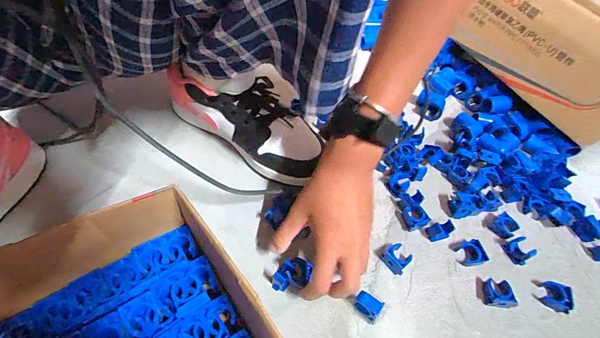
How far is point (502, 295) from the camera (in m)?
0.329
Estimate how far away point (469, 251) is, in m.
0.351
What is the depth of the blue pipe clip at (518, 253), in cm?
36.9
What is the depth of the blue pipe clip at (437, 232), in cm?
37.4
